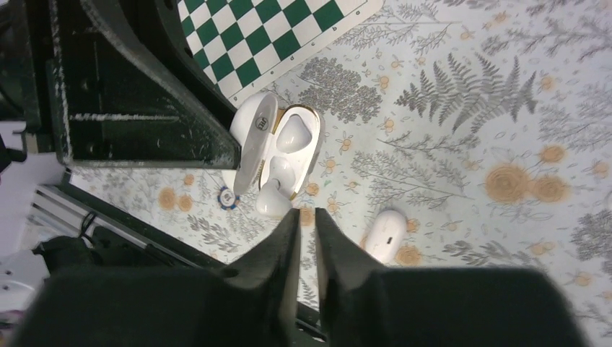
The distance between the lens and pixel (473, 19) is 38.2 cm.
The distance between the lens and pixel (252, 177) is 16.2 cm.
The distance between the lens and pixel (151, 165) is 14.9 cm.
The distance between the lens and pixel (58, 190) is 64.9 cm.
